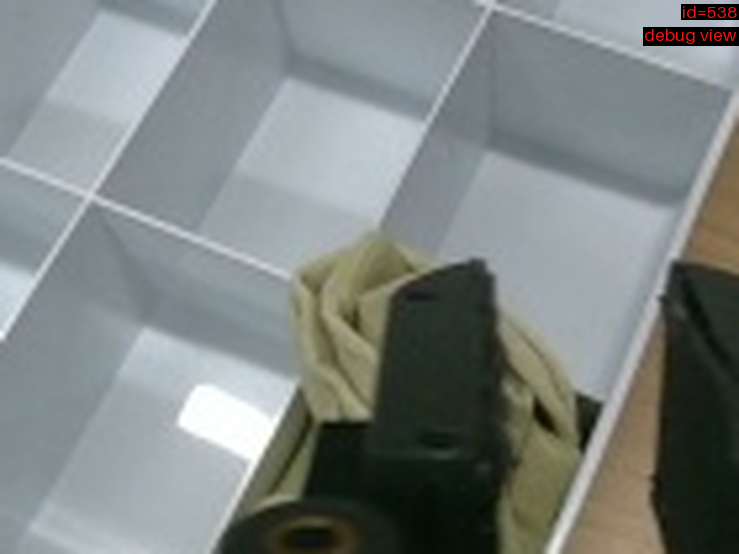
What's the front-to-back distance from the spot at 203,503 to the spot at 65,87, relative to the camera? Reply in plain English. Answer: My estimate is 53 millimeters.
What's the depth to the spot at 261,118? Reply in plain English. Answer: Estimated at 320 millimeters.
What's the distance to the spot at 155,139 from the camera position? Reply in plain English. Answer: Close to 271 millimeters.
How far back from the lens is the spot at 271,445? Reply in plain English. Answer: Around 231 millimeters.
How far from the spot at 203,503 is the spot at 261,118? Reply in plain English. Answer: Close to 106 millimeters.
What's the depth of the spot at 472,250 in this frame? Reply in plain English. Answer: That's 297 millimeters.
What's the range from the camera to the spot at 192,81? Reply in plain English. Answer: Roughly 276 millimeters.
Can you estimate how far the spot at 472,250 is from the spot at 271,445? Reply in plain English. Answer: I'd say 90 millimeters.
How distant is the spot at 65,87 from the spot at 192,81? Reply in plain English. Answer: I'd say 73 millimeters.
